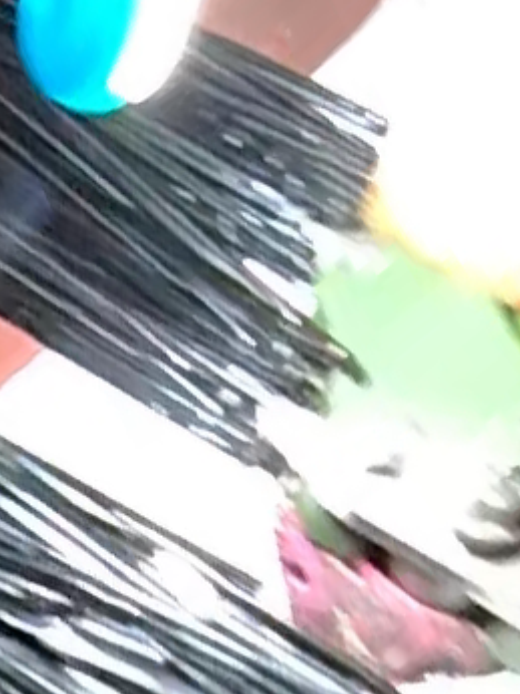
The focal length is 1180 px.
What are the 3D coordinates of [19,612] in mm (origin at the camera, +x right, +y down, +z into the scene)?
(-62, 68, 307)

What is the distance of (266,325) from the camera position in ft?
1.217

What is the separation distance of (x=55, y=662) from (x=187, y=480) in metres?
0.304

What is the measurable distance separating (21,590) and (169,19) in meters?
0.197

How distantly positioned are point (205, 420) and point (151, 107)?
109 millimetres

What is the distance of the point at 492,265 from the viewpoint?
0.697 ft

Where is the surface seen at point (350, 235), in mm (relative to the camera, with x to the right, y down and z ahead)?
(30, -37, 395)

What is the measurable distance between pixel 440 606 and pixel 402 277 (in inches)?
4.35

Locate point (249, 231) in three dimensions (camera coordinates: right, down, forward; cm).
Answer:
(-0.3, -3.9, 40.0)

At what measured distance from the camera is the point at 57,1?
15.7 centimetres

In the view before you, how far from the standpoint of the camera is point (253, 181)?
40.4 centimetres

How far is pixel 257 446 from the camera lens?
0.357 metres

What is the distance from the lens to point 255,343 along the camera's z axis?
0.371 meters

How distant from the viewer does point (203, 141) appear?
1.320 feet

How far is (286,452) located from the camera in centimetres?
35.8
